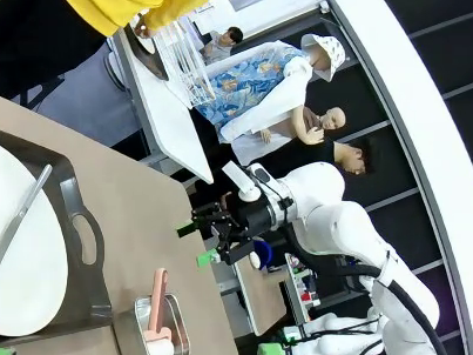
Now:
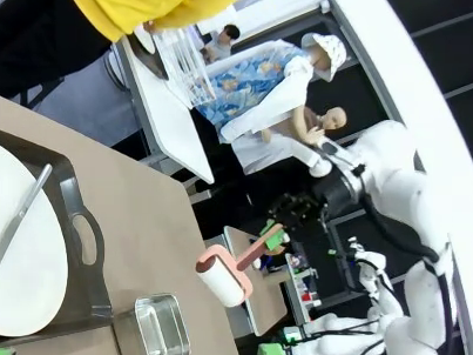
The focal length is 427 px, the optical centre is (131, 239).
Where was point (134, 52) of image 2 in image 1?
[134, 52]
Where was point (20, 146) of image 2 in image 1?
[20, 146]
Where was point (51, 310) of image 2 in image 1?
[51, 310]
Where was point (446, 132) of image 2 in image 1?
[445, 132]
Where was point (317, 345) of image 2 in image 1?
[317, 344]
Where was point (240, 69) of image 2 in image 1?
[239, 70]
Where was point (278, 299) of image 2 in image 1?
[278, 298]
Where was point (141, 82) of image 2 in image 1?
[141, 83]
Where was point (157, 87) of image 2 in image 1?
[157, 87]
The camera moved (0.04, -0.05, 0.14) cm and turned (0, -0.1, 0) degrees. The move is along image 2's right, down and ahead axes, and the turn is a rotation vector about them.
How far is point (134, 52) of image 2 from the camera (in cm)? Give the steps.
In image 1: (134, 52)
Lens distortion: too large to triangulate
Depth ~ 152.1 cm
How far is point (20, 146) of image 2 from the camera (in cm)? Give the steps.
In image 1: (20, 146)
Lens distortion: small
Corrected for the turn = (20, 146) rotated by (0, 0.1, 0) degrees = (21, 146)
Disparity in x = 21 - 20 = 1 px, too small to triangulate
Depth ~ 59.9 cm
